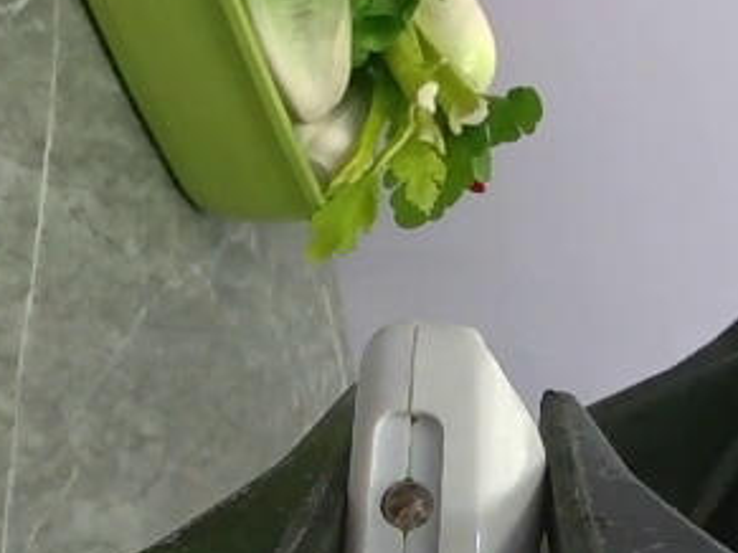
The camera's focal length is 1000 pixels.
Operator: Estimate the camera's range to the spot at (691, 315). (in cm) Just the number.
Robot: 78.3
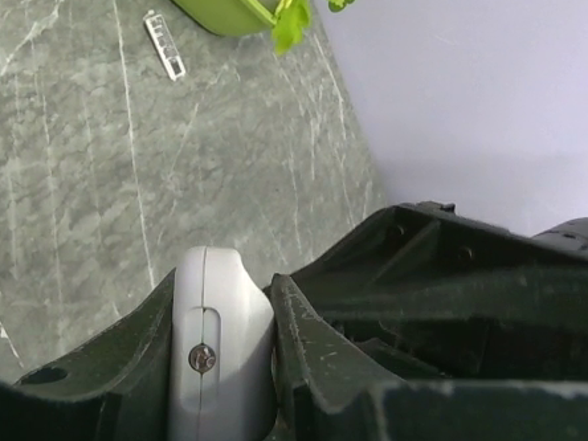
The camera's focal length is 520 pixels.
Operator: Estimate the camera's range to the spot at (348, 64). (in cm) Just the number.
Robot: 78.9
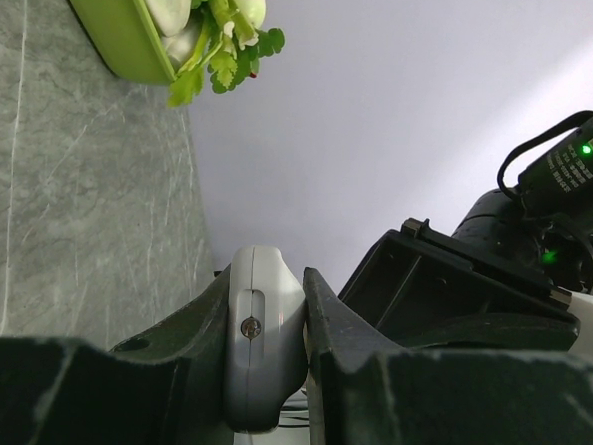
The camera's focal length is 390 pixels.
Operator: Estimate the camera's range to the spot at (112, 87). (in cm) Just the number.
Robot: 44.5
